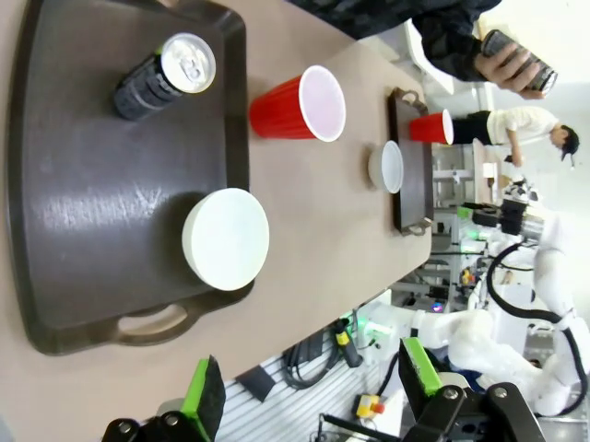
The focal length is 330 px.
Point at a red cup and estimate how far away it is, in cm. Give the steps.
Location: (320, 110)
Endpoints: (254, 99), (345, 105)
Size in pixels = sqrt((345 - 254)^2 + (105 - 99)^2) = 91 px
Actual size: about 12.7 cm
Depth = focal length * actual size / size in pixels = 330 * 12.7 / 91 = 46.1 cm
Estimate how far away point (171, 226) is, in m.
0.359
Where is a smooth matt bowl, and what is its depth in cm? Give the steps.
Location: (226, 238)
Endpoints: (225, 189), (225, 290)
Size in pixels = 290 - 189 = 101 px
Actual size: about 11.0 cm
Depth = focal length * actual size / size in pixels = 330 * 11.0 / 101 = 35.9 cm
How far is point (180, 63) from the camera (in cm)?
23.8
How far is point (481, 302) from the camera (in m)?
2.367
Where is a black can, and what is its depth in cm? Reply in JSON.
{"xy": [179, 69], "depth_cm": 23.7}
